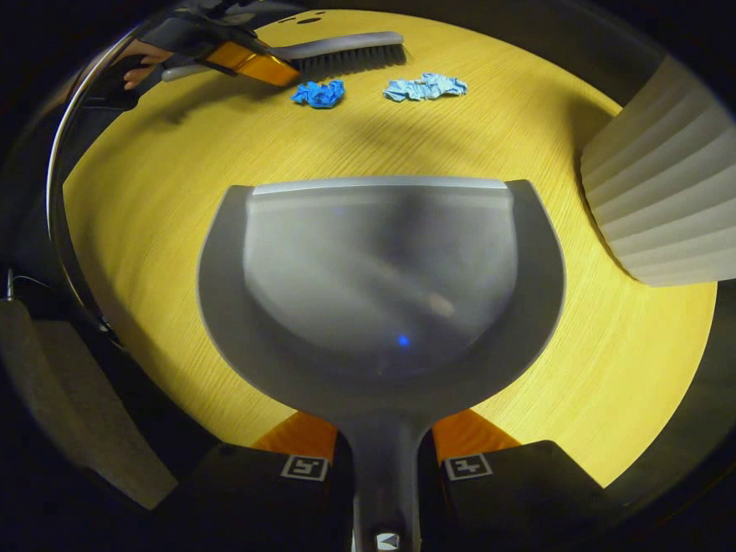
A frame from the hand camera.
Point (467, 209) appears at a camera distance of 16.4 centimeters.
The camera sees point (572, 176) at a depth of 18.1 centimeters.
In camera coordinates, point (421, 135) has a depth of 19.4 centimeters.
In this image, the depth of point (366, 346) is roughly 15.6 centimeters.
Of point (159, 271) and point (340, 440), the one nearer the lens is point (340, 440).
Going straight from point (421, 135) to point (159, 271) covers 26.7 centimeters.
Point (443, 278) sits 16.2 centimeters from the camera.
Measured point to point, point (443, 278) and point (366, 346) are 6.7 centimeters apart.
